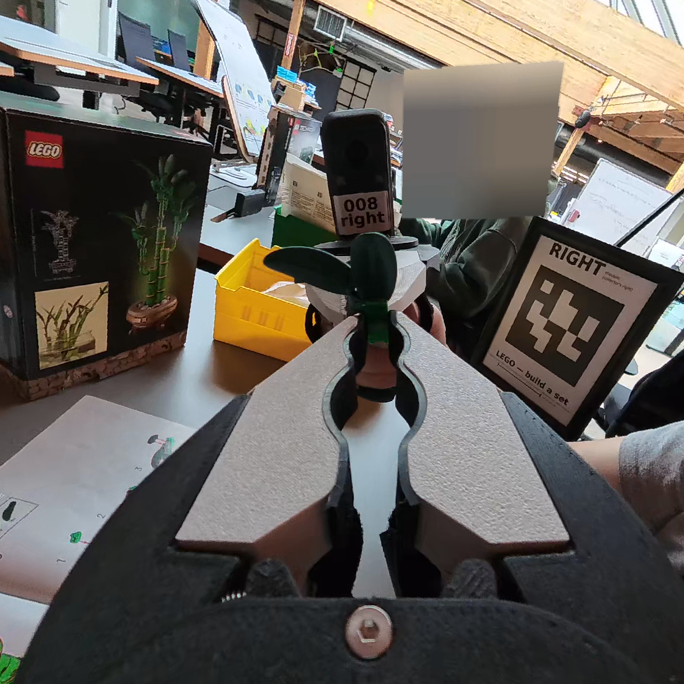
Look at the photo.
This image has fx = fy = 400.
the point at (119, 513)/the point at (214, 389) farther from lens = point at (214, 389)
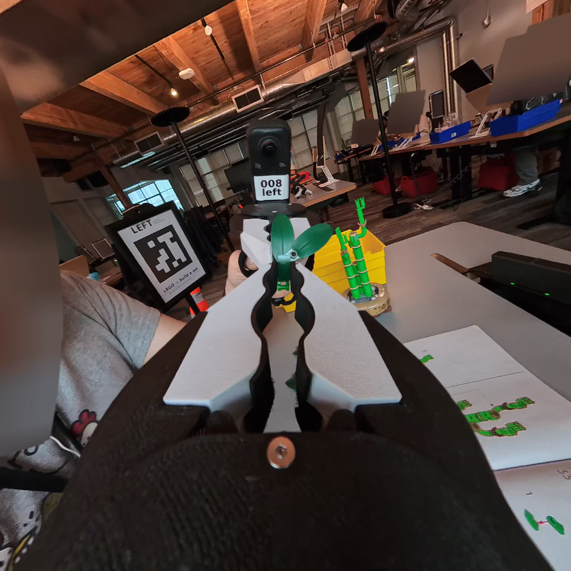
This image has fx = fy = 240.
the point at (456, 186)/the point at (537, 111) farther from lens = point at (456, 186)
